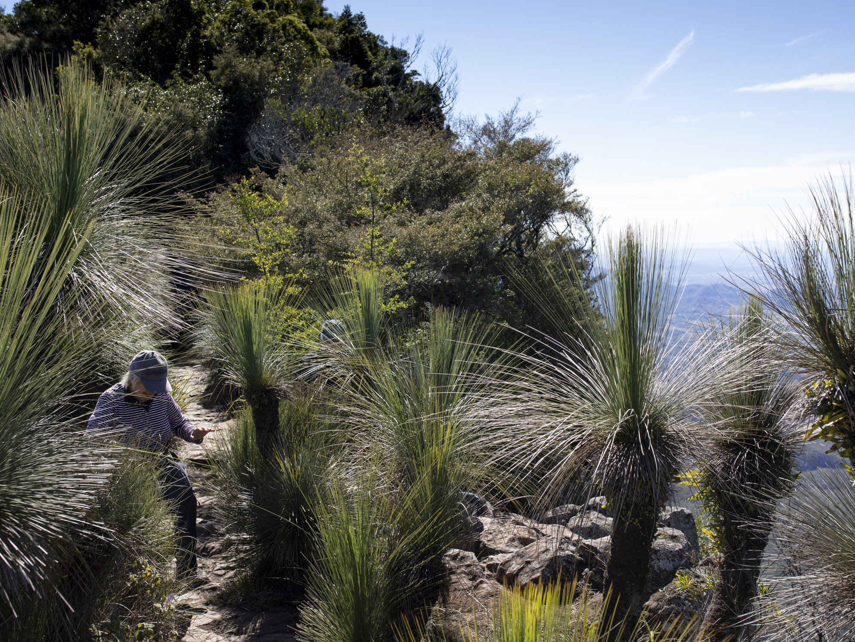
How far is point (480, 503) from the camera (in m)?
5.77
